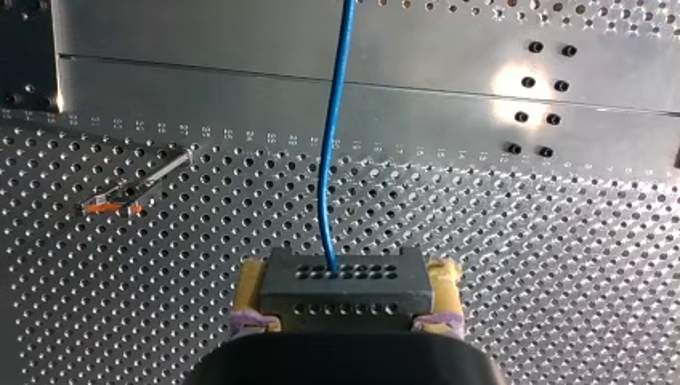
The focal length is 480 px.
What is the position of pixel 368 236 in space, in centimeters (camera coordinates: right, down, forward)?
(2.6, 3.0, 47.9)

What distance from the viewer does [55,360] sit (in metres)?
0.516

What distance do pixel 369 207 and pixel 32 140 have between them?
1.050ft

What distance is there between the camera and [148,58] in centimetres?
42.5

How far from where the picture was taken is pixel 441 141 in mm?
451

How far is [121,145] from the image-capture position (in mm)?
448

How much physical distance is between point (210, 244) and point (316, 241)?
0.105 meters

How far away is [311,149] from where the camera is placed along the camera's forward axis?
452mm

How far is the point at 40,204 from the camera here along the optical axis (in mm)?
467

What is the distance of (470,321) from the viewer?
0.510 m

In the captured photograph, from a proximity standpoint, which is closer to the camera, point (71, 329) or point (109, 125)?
point (109, 125)

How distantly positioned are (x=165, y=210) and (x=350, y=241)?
182 mm

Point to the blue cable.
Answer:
(331, 151)

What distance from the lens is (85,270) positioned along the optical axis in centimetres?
48.6

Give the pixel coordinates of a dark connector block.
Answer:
(345, 297)

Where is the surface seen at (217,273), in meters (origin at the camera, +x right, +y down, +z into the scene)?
(-0.126, 0.068, 0.489)

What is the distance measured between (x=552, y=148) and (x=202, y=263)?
0.356 m

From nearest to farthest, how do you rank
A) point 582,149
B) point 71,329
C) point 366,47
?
1. point 366,47
2. point 582,149
3. point 71,329

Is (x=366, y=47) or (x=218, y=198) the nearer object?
(x=366, y=47)
